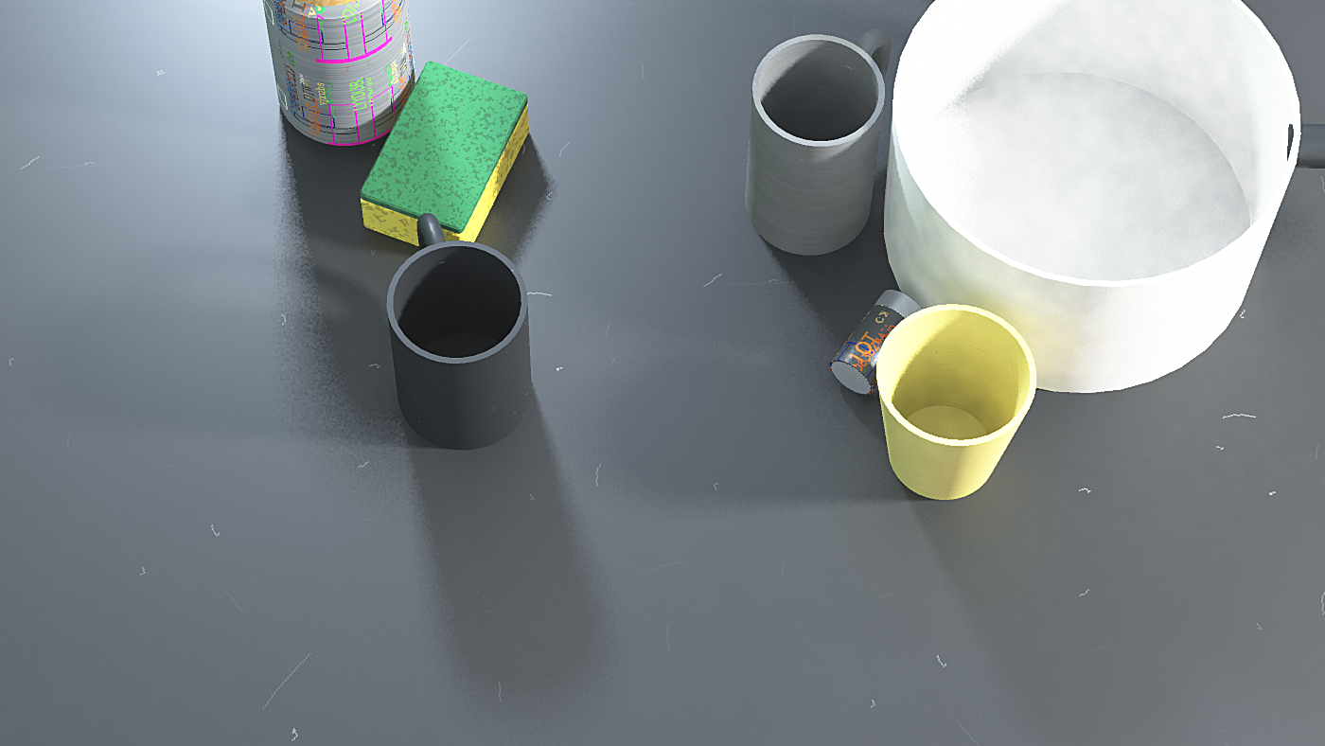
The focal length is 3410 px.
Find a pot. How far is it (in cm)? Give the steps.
Location: (1091, 174)
Opposite edges: (885, 196), (1282, 196)
Span in pixels = 1282 - 885 = 397 px
Actual span ≈ 19.8 cm
Distance from the camera = focal length · actual span / span in pixels = 3410 · 19.8 / 397 = 170.1 cm
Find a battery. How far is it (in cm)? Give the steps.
Location: (870, 342)
Opposite edges: (844, 385), (911, 298)
Span in pixels = √((911 - 844)² + (385 - 298)²) = 110 px
Actual span ≈ 5.6 cm
Distance from the camera = focal length · actual span / span in pixels = 3410 · 5.6 / 110 = 173.6 cm
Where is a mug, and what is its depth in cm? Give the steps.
Location: (459, 321)
Opposite edges: (390, 334), (528, 327)
Span in pixels = √((528 - 390)² + (334 - 327)²) = 138 px
Actual span ≈ 6.6 cm
Distance from the camera = focal length · actual span / span in pixels = 3410 · 6.6 / 138 = 163.1 cm
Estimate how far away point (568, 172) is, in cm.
179.1
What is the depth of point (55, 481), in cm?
170.3
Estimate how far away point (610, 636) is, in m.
1.667
